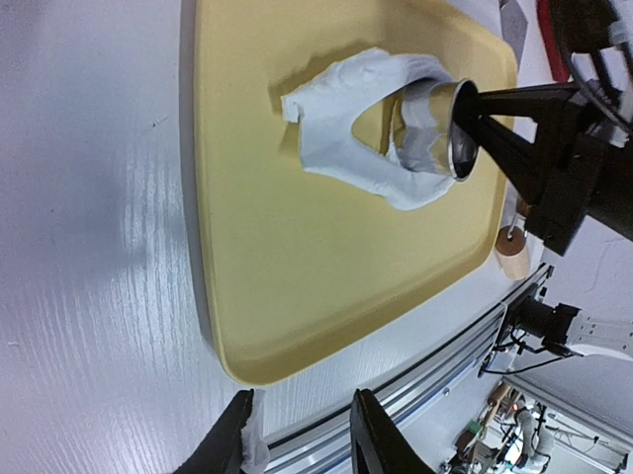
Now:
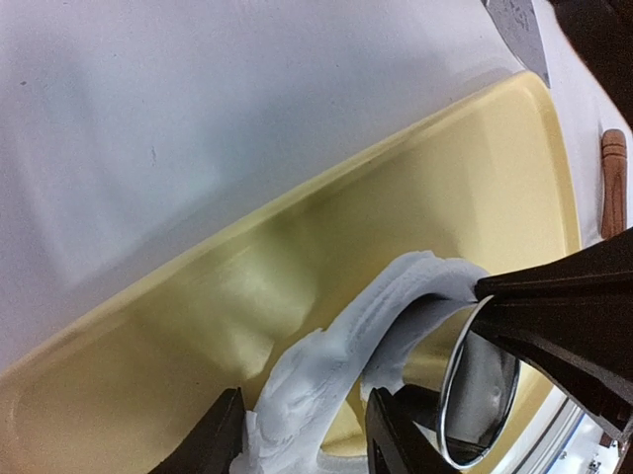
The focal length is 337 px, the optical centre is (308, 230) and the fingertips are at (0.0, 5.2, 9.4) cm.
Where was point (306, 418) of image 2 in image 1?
[365, 85]
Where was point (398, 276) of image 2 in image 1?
[427, 59]
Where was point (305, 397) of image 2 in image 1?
[374, 72]
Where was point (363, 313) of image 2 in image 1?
[413, 61]
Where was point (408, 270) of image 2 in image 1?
[431, 61]
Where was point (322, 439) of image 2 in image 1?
[361, 116]
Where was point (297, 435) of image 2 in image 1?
[354, 90]
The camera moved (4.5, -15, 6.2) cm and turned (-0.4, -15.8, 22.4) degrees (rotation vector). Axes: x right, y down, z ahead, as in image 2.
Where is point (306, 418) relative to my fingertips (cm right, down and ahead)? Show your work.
In image 1: (365, 85)
Lens distortion: too large to triangulate
Depth by eye ≈ 9.7 cm
Right of the camera ≈ -0.1 cm
Down from the camera ≈ 6.0 cm
Offset = (right, down, depth) - fingertips = (-0.1, 6.0, 9.7) - (0.0, 5.2, 9.4) = (-0.1, 0.8, 0.3) cm
Is that point where the fingertips would close? yes
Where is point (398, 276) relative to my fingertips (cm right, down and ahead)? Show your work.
In image 1: (427, 59)
Lens distortion: too large to triangulate
Depth by eye ≈ 11.0 cm
Right of the camera = (x - centre x) * depth / focal length = (398 - 308) * 11.0 / 337 = 2.9 cm
Down from the camera = (y - centre y) * depth / focal length = (276 - 230) * 11.0 / 337 = 1.5 cm
Offset = (right, down, depth) - fingertips = (2.9, 1.5, 11.0) - (0.0, 5.2, 9.4) = (2.9, -3.7, 1.6) cm
Is that point where the fingertips would close? no
